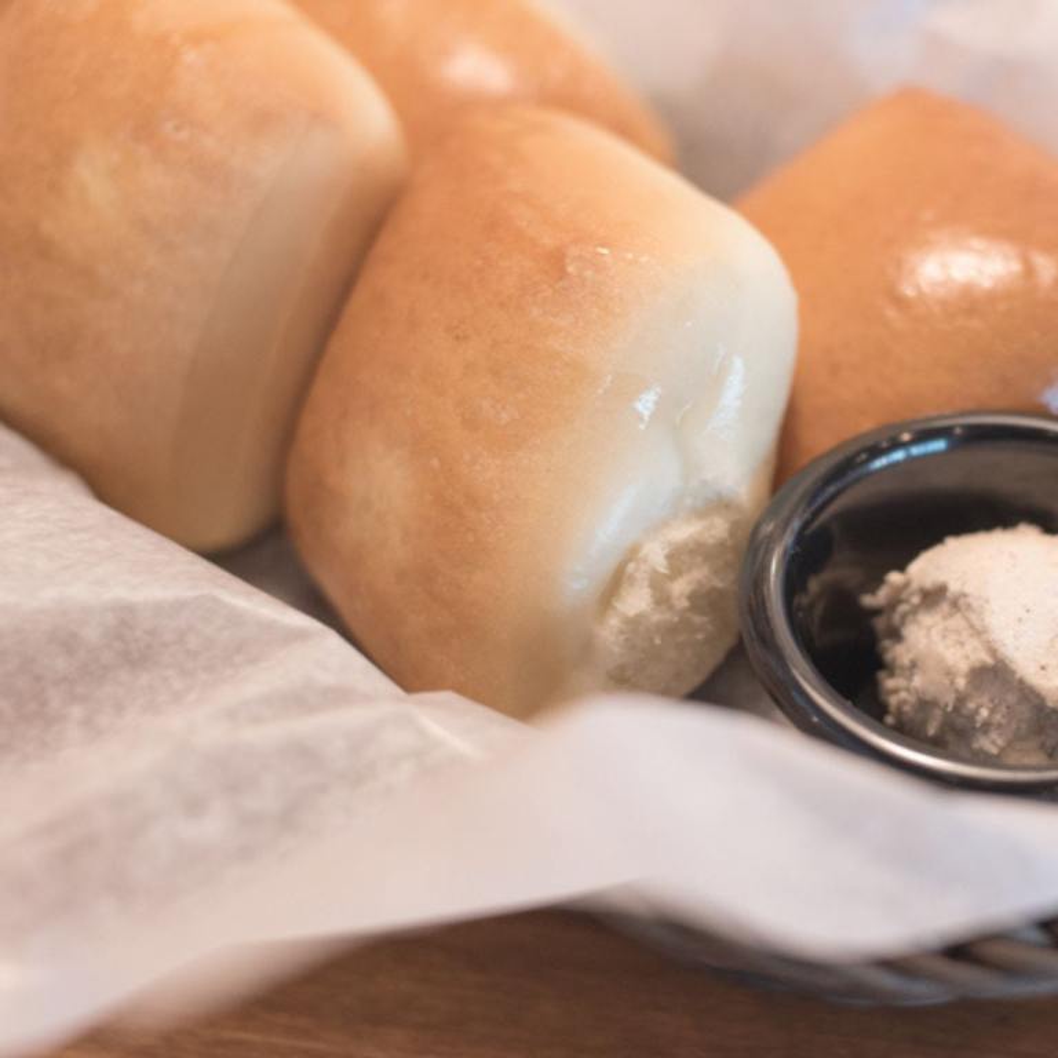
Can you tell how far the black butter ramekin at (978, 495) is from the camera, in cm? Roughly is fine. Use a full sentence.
Relative to the camera, the black butter ramekin at (978, 495) sits at a depth of 28 centimetres.
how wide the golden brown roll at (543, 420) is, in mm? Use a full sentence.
Measured across, the golden brown roll at (543, 420) comes to 71 millimetres.
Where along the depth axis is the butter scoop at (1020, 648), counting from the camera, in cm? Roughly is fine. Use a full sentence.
The butter scoop at (1020, 648) lies at roughly 25 centimetres from the camera.
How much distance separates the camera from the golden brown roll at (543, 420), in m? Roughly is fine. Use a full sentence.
From where the picture was taken, the golden brown roll at (543, 420) is about 0.26 metres away.
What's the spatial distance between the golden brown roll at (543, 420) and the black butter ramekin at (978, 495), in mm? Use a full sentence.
The golden brown roll at (543, 420) and the black butter ramekin at (978, 495) sit about 58 millimetres from each other.
